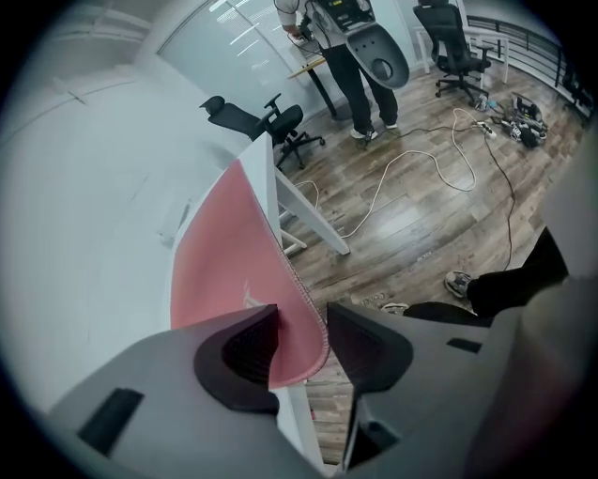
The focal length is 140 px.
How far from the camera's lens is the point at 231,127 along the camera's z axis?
0.998 m

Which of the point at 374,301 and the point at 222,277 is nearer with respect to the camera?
the point at 222,277

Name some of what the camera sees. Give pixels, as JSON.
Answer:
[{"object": "standing person", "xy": [352, 66]}]

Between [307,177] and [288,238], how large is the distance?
2.224 feet

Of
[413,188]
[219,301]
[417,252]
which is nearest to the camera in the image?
[219,301]

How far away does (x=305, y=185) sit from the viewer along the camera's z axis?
48.46 inches

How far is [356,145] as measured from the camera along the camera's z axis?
1.071 meters

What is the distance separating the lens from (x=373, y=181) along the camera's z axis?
877mm

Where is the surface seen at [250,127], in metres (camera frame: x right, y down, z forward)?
(-0.474, -1.085, 1.120)

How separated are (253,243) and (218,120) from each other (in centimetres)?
147.9

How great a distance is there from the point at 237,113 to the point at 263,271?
5.693 ft

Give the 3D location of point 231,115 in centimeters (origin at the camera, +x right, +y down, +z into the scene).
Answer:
(-66.2, -121.1, 103.8)

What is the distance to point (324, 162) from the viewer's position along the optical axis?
1211 mm

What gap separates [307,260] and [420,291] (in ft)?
2.250

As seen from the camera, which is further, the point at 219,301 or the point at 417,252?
the point at 417,252

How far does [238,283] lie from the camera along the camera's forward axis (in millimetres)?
133

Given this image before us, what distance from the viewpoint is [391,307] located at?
0.591m

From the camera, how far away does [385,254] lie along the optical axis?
70.0cm
